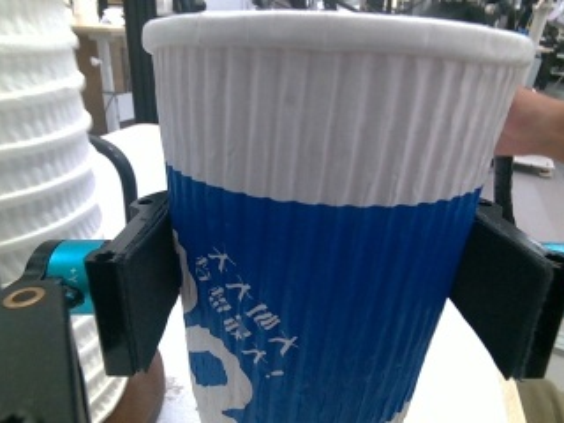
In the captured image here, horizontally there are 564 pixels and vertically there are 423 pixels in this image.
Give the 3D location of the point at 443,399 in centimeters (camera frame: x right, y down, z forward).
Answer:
(8.9, 10.4, 21.2)

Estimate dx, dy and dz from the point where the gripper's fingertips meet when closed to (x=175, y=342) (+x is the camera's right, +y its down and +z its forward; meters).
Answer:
(-0.074, 0.074, 0.121)

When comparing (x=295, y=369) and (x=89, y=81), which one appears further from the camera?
(x=89, y=81)

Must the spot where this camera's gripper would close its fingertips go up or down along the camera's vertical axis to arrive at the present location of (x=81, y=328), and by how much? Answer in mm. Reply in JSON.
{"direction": "down", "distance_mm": 41}

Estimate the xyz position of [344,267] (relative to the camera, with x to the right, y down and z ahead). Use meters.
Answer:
(0.011, 0.009, 0.065)

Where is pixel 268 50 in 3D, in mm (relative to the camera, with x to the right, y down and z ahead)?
(-2, -22, 53)

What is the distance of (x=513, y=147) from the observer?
1.175ft

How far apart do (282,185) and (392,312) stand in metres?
0.033

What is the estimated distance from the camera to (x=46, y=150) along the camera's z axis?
0.118 m

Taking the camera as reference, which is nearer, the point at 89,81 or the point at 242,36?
the point at 242,36

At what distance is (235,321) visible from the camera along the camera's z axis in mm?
75

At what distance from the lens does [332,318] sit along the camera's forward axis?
69 millimetres

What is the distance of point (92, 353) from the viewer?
0.161 meters

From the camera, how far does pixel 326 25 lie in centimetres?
5.0

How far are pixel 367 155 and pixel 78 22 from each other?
2396 mm

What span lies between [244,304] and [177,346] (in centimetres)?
18.2

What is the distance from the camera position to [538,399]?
31.9 centimetres

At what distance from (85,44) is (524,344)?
108.00 inches

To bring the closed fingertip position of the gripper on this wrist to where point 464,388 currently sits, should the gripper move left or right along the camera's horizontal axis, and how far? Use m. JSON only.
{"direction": "right", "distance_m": 0.097}

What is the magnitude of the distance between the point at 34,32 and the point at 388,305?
0.389 ft

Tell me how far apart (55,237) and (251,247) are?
96 mm

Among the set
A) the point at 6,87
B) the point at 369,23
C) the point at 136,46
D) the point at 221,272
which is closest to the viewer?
the point at 369,23

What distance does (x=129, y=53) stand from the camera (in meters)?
1.312

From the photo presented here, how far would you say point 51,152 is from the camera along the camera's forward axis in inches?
4.76

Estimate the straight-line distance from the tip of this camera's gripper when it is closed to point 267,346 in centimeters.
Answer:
4.5

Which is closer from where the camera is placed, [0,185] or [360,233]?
[360,233]

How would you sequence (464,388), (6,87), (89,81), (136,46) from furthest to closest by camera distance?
(89,81) → (136,46) → (464,388) → (6,87)
